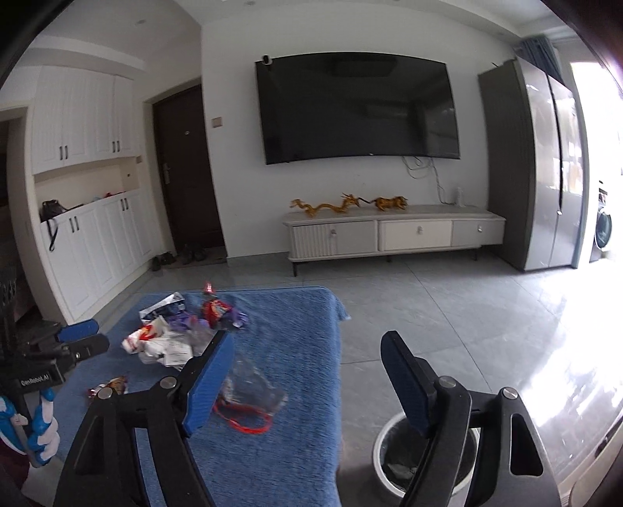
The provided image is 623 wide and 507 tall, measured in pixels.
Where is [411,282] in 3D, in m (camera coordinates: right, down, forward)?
(0.687, 0.076, 1.488)

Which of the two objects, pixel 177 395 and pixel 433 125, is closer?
pixel 177 395

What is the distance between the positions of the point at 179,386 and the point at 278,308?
472 mm

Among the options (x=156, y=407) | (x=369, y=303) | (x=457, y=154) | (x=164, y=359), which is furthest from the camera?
(x=457, y=154)

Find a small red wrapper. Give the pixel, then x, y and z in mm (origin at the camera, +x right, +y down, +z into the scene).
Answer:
[116, 384], at (-379, 224, 321)

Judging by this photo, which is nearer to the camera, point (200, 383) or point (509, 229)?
point (200, 383)

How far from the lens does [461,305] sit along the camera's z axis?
1176 mm

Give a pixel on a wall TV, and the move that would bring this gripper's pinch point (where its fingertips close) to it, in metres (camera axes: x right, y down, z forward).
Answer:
(358,109), offset (0.364, -1.210, 1.300)

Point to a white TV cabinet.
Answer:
(393, 234)

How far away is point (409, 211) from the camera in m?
1.61

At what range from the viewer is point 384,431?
1.352 ft

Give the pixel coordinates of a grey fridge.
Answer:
(541, 176)

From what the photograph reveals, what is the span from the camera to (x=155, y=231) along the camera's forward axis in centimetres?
235.2

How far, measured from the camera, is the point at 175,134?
6.839 ft

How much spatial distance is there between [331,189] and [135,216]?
6.789 feet

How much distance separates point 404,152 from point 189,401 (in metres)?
1.92

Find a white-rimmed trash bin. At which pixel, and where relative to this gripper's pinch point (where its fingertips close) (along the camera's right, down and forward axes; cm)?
(383,441), offset (15.9, 32.4, 26.8)

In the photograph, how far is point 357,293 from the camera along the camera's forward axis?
56.79 inches

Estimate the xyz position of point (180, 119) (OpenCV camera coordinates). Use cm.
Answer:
(-143.1, -170.0, 200.5)

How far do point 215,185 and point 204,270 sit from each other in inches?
30.57

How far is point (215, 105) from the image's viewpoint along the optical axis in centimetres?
148.1

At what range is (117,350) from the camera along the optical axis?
418 millimetres

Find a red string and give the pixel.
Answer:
[254,429]
